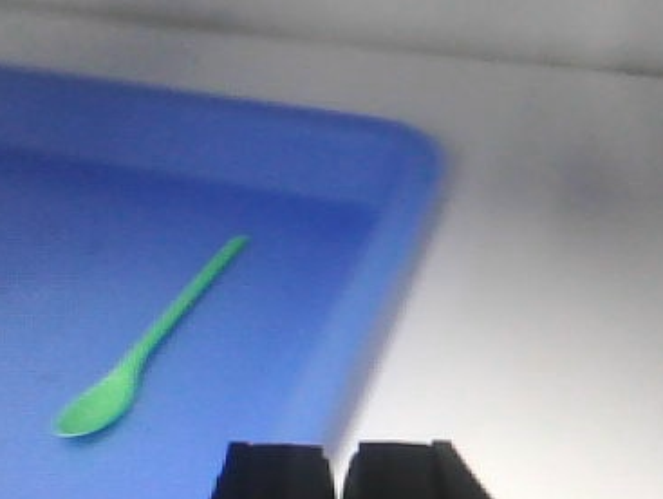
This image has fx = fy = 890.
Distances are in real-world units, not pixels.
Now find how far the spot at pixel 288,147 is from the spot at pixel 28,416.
Straight line: 15.9 centimetres.
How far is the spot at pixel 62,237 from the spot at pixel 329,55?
I'd say 20.5 centimetres.
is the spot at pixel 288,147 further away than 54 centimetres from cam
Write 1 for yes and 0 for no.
0
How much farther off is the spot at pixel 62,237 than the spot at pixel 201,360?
6.0 centimetres behind.
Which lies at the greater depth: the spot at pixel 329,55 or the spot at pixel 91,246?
Probably the spot at pixel 329,55.
